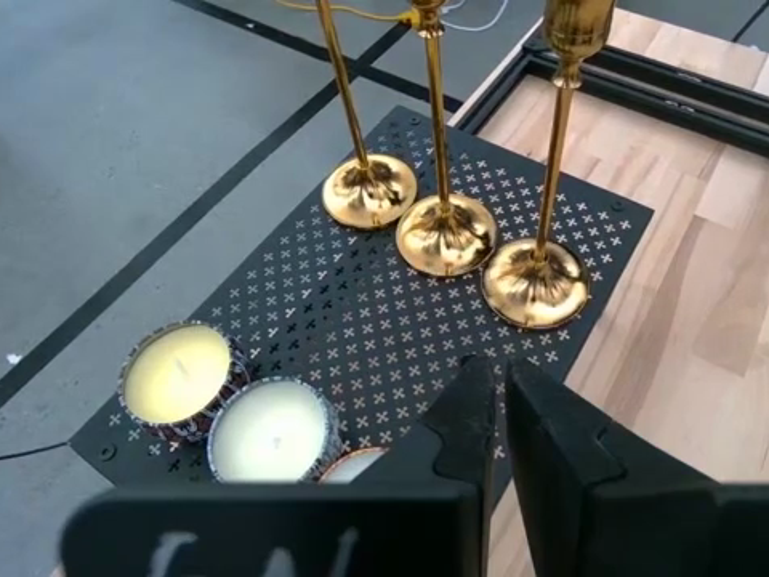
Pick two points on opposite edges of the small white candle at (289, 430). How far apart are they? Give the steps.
Physical span: about 6.2 cm
Edge pixels: (212, 430), (335, 430)
Span in the image = 335 - 212 = 123 px
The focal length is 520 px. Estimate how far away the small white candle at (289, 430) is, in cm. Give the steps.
Depth = focal length * physical span / span in the image = 520 * 6.2 / 123 = 26.2 cm
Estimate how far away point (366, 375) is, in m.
0.301
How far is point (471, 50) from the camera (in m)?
2.016
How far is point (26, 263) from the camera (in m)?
1.541
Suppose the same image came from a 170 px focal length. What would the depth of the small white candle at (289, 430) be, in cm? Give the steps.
Depth = focal length * physical span / span in the image = 170 * 6.2 / 123 = 8.6 cm
